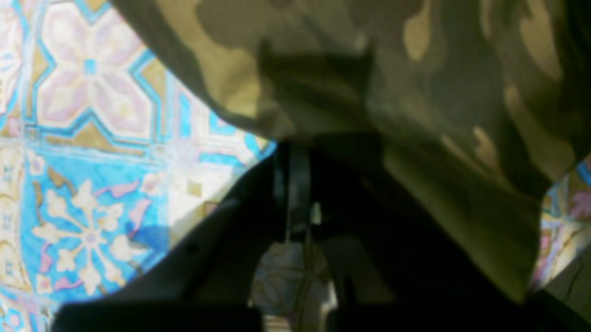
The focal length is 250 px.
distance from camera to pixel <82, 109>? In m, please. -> 0.115 meters
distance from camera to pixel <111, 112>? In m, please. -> 0.114 meters
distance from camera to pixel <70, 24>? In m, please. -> 0.110 meters
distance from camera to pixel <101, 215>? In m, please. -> 0.120 meters
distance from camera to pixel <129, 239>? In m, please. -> 0.121 meters
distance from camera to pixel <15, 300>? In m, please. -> 0.128 meters
